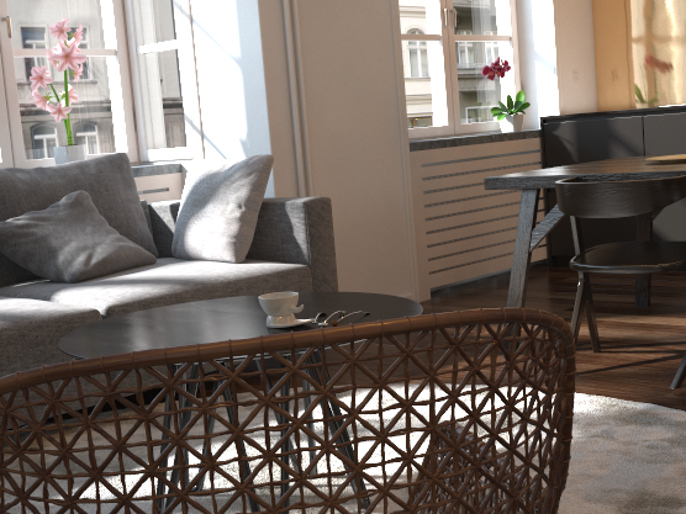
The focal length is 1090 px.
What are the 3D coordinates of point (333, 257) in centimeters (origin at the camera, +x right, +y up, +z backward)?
(-4, 0, -427)

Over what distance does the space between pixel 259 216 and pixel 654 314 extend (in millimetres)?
1772

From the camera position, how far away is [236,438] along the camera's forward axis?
102 centimetres

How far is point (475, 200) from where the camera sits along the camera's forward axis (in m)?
5.90

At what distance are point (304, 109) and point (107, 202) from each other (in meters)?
1.00

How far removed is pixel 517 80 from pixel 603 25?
0.68 m

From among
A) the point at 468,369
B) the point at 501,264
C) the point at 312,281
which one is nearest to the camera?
the point at 468,369

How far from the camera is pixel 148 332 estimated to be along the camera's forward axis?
8.29 ft

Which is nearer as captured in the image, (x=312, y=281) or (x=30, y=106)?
(x=312, y=281)

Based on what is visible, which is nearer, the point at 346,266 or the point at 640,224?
the point at 640,224

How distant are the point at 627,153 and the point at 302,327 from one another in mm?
3984

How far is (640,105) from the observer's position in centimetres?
664

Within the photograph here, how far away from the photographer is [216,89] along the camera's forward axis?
4.98 meters

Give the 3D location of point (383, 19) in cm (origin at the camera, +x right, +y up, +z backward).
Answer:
(20, 116, -532)

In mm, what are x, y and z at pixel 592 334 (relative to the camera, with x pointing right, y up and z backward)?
(924, -287, -4034)

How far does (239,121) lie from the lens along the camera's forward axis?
490 centimetres

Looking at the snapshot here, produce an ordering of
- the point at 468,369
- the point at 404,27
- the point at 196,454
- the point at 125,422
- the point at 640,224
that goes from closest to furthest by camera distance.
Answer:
the point at 196,454, the point at 468,369, the point at 125,422, the point at 640,224, the point at 404,27

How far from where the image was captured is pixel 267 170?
13.9ft

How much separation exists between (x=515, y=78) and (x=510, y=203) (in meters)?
0.86

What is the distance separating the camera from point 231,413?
7.84 feet

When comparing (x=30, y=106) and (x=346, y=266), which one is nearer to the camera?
(x=346, y=266)

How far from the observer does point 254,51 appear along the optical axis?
15.7 ft

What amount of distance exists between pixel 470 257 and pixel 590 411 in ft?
8.76
